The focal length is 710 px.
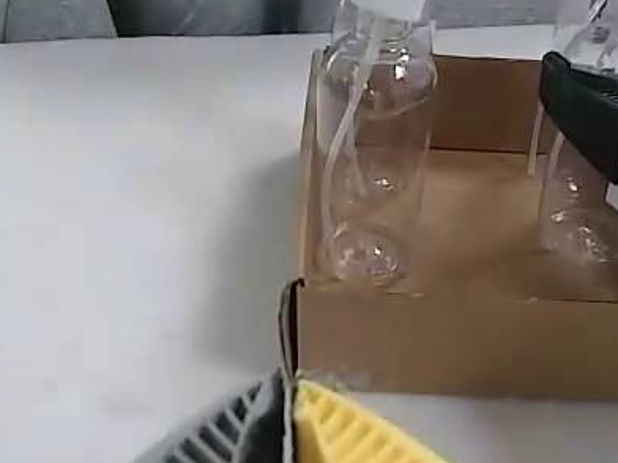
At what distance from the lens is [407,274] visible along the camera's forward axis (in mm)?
340

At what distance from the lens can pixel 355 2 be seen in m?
0.249

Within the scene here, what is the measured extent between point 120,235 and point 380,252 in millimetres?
132

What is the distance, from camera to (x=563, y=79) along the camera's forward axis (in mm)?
253

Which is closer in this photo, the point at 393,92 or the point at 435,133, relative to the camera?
the point at 393,92

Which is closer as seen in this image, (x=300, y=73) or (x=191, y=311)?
(x=191, y=311)

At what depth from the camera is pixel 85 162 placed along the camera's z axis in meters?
0.407

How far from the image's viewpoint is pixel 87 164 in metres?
0.407

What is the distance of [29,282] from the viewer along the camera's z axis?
335mm

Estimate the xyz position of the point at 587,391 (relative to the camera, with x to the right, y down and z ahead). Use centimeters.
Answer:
(10.7, 6.2, 27.0)

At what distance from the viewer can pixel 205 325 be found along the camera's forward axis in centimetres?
31.2

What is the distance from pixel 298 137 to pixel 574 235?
6.83 inches

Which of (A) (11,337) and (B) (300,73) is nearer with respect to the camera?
(A) (11,337)

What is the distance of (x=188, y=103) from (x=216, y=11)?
0.112m

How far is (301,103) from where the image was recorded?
460 millimetres

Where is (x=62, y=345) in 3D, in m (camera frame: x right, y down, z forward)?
(-0.104, 0.048, 0.304)

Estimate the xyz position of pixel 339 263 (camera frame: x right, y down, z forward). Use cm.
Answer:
(1.4, 1.4, 31.3)

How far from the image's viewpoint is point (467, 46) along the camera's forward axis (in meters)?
0.509

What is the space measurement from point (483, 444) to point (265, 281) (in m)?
0.126

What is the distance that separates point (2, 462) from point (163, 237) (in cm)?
13.3

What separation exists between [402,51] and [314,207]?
7.4 centimetres
